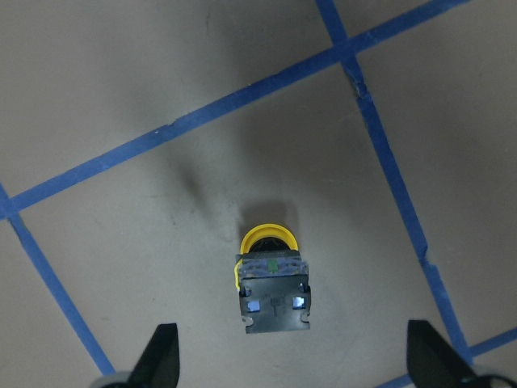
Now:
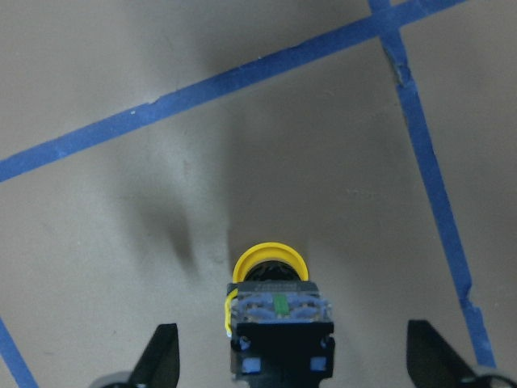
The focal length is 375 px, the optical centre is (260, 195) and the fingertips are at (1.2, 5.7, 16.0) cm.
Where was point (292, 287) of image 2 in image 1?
[281, 254]
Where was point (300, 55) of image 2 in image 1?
[281, 80]
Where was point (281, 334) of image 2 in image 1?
[272, 284]
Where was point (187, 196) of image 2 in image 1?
[200, 192]
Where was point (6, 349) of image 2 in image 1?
[72, 317]
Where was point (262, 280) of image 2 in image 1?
[260, 251]
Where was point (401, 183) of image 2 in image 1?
[366, 172]
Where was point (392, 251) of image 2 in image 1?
[363, 224]
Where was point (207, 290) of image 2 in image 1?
[221, 263]
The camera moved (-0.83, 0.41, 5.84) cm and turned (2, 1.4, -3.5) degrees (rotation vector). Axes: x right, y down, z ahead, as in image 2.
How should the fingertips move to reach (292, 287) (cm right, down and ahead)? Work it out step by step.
Same point in image 1: (281, 254)
Lens distortion: small
Corrected for the turn = (281, 254) rotated by (-2, -1.4, 3.5) degrees = (268, 268)
Parallax in x = 268 - 292 = -24 px
Pixels from centre = 268 - 260 = 8 px
Depth = (focal length * move right - pixels from centre * move ahead) / parallax = (375 * (-0.83) - 8 * 5.84) / (-24) = (-311.25 - 46.72) / (-24) = -357.97 / (-24) = 14.9 cm
Right of the camera = (x - centre x) * depth / focal length = (292 - 260) * 14.9 / 375 = 1.3 cm
Down from the camera = (y - centre y) * depth / focal length = (287 - 195) * 14.9 / 375 = 3.7 cm
From the fingertips = (right, down, depth) - fingertips = (1.3, 3.7, 14.9) - (1.2, 5.7, 16.0) = (0.1, -2.0, -1.1) cm
If I closed now, would that point be between the fingertips? no
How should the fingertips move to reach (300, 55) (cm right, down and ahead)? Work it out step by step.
Same point in image 1: (281, 80)
Lens distortion: small
Corrected for the turn = (281, 80) rotated by (-2, -1.4, 3.5) degrees = (278, 95)
Parallax in y = 95 - 55 = 40 px
Pixels from centre = 95 - 195 = -100 px
Depth = (focal length * move down - pixels from centre * move ahead) / parallax = (375 * 0.41 - (-100) * 5.84) / 40 = (153.75 - (-584)) / 40 = 737.75 / 40 = 18.4 cm
Right of the camera = (x - centre x) * depth / focal length = (300 - 260) * 18.4 / 375 = 2.0 cm
Down from the camera = (y - centre y) * depth / focal length = (55 - 195) * 18.4 / 375 = -6.9 cm
From the fingertips = (right, down, depth) - fingertips = (2.0, -6.9, 18.4) - (1.2, 5.7, 16.0) = (0.8, -12.6, 2.4) cm
If I closed now, would that point be between the fingertips? no
